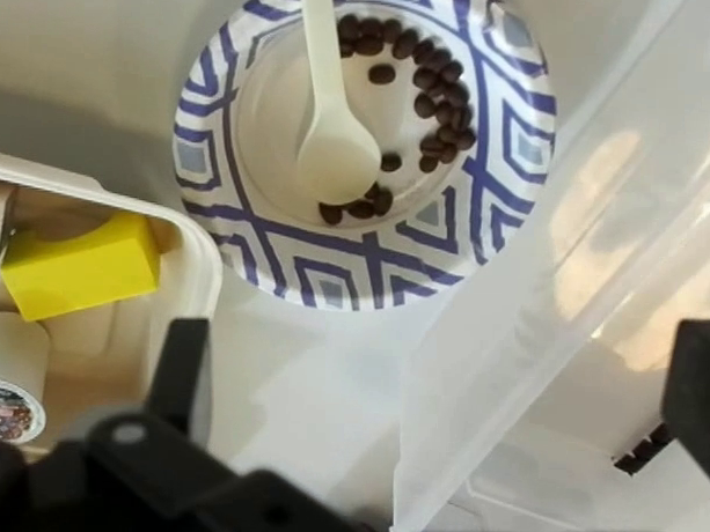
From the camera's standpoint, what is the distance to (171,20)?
1.081 ft

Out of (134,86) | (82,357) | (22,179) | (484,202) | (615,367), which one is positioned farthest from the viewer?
(615,367)

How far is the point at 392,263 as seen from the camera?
1.236 ft

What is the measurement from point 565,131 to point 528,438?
7.16 inches

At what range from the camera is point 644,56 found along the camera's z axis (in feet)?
1.193

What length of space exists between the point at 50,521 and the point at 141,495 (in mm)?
16

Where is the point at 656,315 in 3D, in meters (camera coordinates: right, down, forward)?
(0.150, 0.025, 0.443)

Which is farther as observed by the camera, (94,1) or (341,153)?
(341,153)

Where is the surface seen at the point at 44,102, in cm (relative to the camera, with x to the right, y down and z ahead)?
(-12.8, -6.8, 34.0)

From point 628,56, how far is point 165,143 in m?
0.197

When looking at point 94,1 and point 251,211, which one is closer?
point 94,1

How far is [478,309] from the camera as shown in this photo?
0.391 metres

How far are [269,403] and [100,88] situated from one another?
0.188 m

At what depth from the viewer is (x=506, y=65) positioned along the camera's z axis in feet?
1.065

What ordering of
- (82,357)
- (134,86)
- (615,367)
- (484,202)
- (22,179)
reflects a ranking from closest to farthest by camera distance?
(22,179), (134,86), (484,202), (82,357), (615,367)

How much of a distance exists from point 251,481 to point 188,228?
0.251 meters

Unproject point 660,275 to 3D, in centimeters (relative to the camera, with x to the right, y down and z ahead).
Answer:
(14.7, 0.5, 43.0)

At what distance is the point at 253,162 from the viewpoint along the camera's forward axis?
36.3 centimetres

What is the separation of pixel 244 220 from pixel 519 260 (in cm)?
12.2

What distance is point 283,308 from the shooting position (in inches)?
16.23

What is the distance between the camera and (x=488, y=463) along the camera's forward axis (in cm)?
44.7

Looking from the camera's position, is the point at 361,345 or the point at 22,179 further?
the point at 361,345

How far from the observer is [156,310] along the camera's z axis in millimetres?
393
